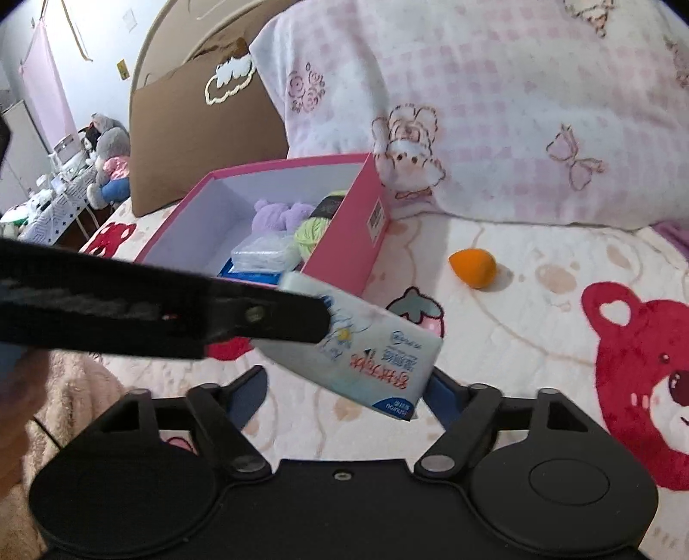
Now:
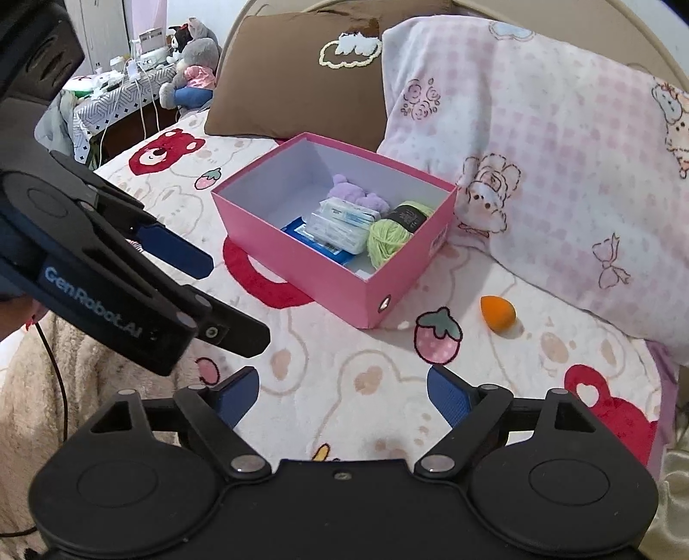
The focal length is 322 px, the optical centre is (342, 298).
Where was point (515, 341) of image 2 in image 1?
[508, 290]
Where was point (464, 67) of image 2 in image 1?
[334, 36]
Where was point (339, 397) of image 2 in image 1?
[322, 434]
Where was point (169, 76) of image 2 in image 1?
[92, 177]
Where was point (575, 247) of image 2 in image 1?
[528, 159]
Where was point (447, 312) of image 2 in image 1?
[416, 292]
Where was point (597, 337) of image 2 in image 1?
[599, 246]
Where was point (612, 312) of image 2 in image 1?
[601, 211]
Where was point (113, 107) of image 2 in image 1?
[50, 225]
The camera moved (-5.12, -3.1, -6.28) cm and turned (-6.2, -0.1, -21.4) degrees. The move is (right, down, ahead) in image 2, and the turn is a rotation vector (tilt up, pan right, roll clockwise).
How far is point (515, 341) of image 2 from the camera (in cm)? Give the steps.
In image 1: (508, 290)
Lens distortion: too large to triangulate
Depth ~ 36.1 cm
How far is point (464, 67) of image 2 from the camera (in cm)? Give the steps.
In image 1: (334, 36)
Lens distortion: too large to triangulate
Depth ~ 35.1 cm
